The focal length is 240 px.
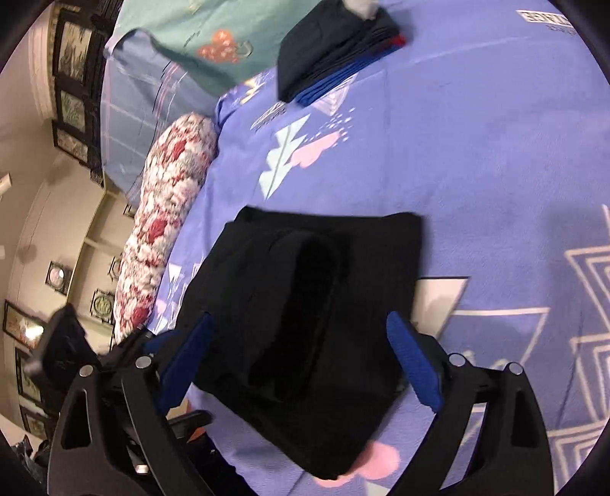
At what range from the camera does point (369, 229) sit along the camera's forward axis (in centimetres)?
18.4

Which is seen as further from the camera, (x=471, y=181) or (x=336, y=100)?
(x=336, y=100)

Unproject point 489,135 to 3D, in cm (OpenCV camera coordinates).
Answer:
(15.9, -9.6, 13.4)

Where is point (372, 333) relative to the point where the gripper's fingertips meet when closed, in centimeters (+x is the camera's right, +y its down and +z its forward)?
(4.6, 2.0, 1.7)

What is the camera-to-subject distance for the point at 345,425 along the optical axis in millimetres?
126

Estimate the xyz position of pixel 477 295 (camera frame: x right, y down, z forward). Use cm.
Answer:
(10.9, 2.9, 11.3)

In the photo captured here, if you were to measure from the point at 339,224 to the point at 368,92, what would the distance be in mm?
206

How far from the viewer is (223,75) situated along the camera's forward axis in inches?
23.92

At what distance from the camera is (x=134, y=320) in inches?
21.10

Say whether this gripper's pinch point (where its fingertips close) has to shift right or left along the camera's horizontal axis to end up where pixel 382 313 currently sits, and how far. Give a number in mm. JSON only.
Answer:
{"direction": "right", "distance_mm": 54}

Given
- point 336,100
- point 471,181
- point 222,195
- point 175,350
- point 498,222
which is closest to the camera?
point 175,350

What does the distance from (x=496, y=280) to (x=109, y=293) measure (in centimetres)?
268.7

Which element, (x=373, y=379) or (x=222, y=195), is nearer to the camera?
(x=373, y=379)

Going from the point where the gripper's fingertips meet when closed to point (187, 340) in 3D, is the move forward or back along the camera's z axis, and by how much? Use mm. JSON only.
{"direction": "back", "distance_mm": 46}

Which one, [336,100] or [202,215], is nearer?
[336,100]

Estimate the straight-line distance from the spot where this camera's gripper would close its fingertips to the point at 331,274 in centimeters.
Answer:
5.8

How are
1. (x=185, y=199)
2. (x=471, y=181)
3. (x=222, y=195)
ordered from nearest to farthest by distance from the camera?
(x=471, y=181), (x=222, y=195), (x=185, y=199)

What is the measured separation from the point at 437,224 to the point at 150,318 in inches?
28.65

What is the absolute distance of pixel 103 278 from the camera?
70.14 inches

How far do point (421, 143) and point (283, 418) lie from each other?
269 mm

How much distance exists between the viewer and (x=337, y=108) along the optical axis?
12.08 inches

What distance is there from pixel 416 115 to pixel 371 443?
0.969 feet

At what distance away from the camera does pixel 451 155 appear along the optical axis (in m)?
0.159

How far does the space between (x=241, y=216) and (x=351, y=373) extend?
0.905 ft

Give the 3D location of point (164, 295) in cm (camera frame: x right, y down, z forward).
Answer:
(-38.8, 13.0, 57.6)

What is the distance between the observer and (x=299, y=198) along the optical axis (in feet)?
0.977

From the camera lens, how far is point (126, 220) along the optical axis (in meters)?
2.013
